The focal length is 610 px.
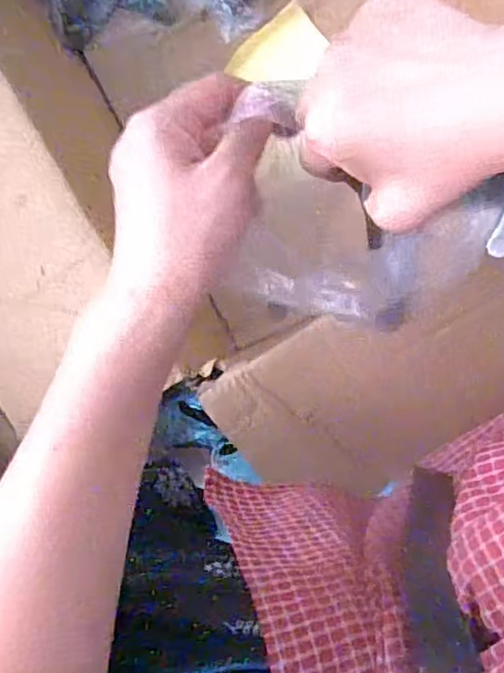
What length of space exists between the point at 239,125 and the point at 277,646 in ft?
0.911

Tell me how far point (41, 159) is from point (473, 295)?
15.11 inches

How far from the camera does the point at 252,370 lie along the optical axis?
539mm

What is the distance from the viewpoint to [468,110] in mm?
256

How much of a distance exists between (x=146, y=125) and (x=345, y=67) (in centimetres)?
9.4

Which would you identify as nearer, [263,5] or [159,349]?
[159,349]

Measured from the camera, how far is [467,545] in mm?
319

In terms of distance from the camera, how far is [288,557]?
0.395 meters

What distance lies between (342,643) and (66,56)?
670 millimetres

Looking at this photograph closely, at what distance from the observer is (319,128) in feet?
0.894

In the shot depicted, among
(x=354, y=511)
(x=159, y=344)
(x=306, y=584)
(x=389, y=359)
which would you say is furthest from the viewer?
(x=389, y=359)

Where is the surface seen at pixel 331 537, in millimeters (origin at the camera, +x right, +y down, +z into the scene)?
(58, 147, 427)

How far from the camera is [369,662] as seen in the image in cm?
32.2

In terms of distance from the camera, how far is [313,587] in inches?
14.36

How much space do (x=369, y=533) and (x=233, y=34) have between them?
0.575 metres

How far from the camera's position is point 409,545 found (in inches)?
15.85

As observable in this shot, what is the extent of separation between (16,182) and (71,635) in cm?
39.3

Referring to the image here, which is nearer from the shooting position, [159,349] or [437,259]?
[159,349]

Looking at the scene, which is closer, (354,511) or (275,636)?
(275,636)

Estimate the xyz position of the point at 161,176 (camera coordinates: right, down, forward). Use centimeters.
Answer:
(-3.8, -7.0, 29.4)

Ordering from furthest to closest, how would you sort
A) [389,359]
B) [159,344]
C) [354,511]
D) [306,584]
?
[389,359] → [354,511] → [306,584] → [159,344]

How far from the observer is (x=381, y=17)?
0.863ft

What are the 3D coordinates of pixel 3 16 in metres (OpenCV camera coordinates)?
(-0.239, -0.312, 0.697)
